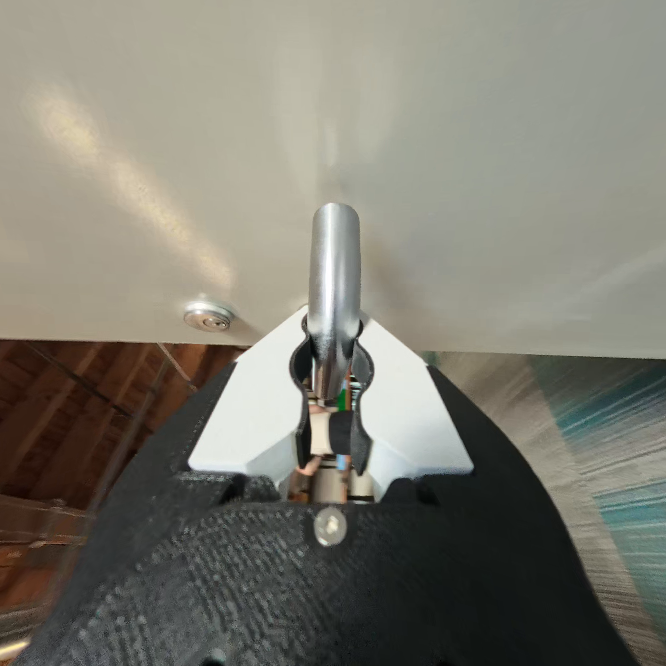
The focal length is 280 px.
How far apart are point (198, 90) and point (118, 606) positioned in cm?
12.3

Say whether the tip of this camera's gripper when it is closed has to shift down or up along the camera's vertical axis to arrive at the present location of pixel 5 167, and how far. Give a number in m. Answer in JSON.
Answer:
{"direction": "up", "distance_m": 0.053}

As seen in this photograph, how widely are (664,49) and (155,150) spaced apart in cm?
15.7

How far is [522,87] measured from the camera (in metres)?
0.084

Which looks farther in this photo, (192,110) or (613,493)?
(613,493)

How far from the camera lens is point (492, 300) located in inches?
7.70

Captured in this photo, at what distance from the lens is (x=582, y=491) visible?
3.276 feet

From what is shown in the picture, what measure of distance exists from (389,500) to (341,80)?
114 mm

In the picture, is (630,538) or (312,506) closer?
(312,506)

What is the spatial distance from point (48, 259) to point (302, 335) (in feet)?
0.582

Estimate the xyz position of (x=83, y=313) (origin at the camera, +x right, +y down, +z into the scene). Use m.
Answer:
(-0.207, -0.017, 0.233)

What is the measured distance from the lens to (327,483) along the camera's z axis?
15.630 feet

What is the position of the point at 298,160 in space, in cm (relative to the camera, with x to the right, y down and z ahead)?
(-1.3, -6.5, 10.6)

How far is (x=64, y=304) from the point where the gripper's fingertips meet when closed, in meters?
0.220

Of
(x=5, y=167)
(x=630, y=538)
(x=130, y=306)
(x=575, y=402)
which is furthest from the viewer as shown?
(x=575, y=402)

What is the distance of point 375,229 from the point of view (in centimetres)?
13.8

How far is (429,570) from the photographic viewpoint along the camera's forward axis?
0.147 feet

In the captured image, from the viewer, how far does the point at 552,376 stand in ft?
3.808

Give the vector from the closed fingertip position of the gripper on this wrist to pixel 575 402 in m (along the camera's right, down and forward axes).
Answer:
(0.908, 0.274, 0.891)

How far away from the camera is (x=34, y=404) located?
2.306 meters

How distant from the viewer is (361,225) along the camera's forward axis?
13.6 centimetres

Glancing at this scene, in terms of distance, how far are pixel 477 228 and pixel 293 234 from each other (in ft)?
0.296

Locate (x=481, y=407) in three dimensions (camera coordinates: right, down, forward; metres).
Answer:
(0.900, 0.451, 1.693)

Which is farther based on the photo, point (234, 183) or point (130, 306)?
point (130, 306)

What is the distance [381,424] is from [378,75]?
101mm

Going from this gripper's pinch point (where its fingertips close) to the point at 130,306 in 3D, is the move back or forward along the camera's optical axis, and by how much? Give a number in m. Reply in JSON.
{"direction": "forward", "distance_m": 0.065}

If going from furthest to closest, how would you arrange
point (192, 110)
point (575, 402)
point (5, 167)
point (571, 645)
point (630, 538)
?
point (575, 402) > point (630, 538) > point (5, 167) > point (192, 110) > point (571, 645)
